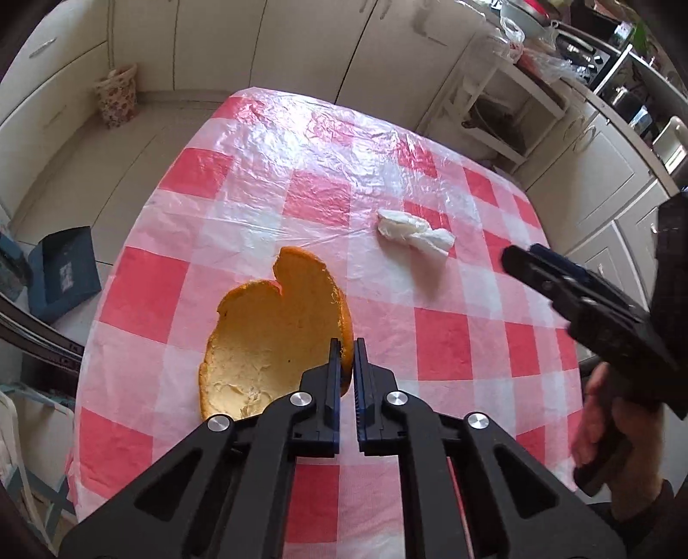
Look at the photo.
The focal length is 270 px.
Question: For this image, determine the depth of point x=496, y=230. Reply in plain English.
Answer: From the viewpoint of this photo, point x=496, y=230 is 11.2 inches away.

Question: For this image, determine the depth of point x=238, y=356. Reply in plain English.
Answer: From the viewpoint of this photo, point x=238, y=356 is 4.2 inches away.

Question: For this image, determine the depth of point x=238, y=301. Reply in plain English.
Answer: From the viewpoint of this photo, point x=238, y=301 is 4.6 inches away.

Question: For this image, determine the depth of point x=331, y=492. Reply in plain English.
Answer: From the viewpoint of this photo, point x=331, y=492 is 4.6 inches away.

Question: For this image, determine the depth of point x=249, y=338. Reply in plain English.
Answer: From the viewpoint of this photo, point x=249, y=338 is 4.4 inches away.

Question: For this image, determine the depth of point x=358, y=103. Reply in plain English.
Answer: From the viewpoint of this photo, point x=358, y=103 is 35.9 inches away.

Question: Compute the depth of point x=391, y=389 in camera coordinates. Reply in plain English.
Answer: The depth of point x=391, y=389 is 3.2 inches.

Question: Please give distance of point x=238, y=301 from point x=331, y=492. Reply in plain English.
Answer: A string stretched from point x=238, y=301 to point x=331, y=492 would measure 4.8 inches.

